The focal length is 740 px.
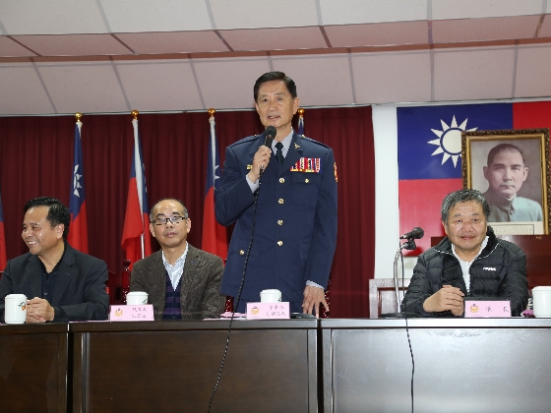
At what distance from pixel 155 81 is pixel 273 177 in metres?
3.03

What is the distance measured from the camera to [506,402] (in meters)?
1.93

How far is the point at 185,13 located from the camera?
13.7ft

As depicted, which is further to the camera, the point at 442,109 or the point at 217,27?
the point at 442,109

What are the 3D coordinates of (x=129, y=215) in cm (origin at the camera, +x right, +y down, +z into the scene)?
(-104, 7, 525)

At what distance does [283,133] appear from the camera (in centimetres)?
264

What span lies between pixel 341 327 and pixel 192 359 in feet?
1.39

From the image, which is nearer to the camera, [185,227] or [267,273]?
[267,273]

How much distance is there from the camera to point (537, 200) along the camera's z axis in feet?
16.5

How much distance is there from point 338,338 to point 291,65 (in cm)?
343

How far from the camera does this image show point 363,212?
5.22m

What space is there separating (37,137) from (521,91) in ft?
11.8

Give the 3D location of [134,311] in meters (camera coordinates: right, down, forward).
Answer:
(-0.41, 0.31, 2.16)

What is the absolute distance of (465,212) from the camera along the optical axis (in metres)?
2.72

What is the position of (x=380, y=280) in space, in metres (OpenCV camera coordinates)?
(0.59, 0.42, 4.11)

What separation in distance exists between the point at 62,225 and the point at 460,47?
312 cm

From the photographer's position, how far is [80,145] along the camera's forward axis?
215 inches

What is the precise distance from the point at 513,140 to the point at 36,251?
3.45 metres

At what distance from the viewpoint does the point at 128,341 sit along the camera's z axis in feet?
6.80

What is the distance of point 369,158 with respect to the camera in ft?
17.3

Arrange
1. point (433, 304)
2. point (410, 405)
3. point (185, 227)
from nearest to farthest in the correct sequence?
point (410, 405) < point (433, 304) < point (185, 227)

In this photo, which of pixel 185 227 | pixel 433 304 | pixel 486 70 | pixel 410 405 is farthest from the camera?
pixel 486 70

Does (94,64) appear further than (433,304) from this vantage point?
Yes
